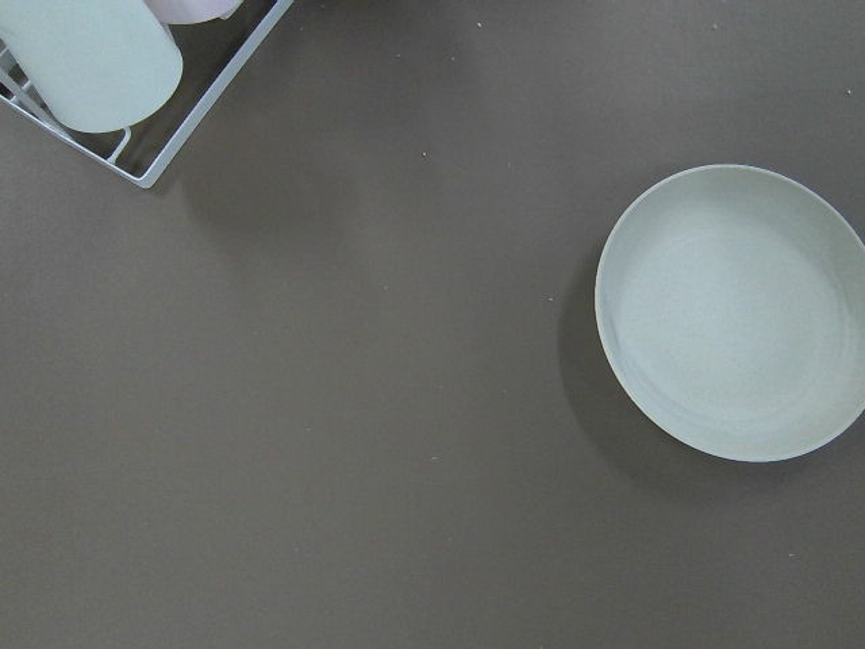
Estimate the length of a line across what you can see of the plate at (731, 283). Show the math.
Physical size ≈ 19.7 cm
Opposite edges: (729, 165), (729, 457)
Apparent size = 457 - 165 = 292 px
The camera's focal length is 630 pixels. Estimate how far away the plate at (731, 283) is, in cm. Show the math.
Depth = focal length · physical size / apparent size = 630 · 19.7 / 292 = 42.5 cm
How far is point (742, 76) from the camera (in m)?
0.471
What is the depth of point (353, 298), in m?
0.416
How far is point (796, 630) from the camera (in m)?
0.403
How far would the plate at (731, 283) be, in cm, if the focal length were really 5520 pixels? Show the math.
Depth = focal length · physical size / apparent size = 5520 · 19.7 / 292 = 372.4 cm
